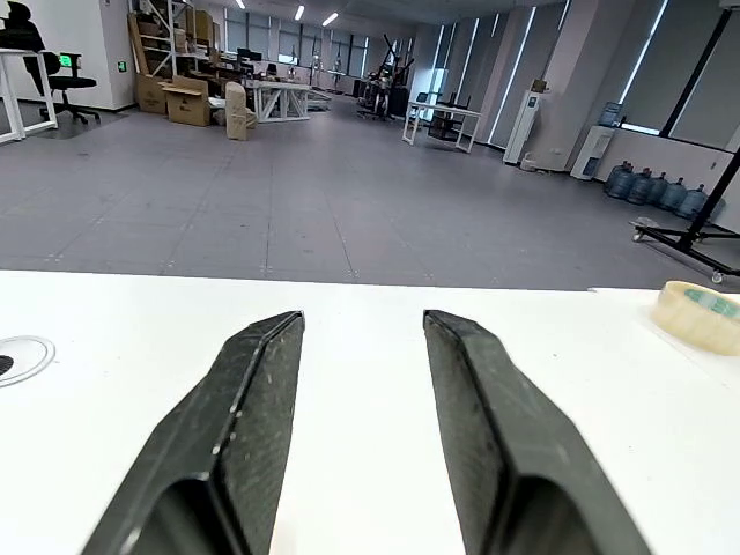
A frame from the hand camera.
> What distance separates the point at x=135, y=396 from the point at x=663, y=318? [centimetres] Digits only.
64.4
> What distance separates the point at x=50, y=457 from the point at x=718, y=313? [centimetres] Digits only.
72.4
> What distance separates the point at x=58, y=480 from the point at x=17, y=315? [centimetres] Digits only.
19.1
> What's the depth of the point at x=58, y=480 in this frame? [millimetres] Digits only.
214
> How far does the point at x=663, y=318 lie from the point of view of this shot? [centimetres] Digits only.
49.9
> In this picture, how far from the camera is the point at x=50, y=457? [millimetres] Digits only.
224
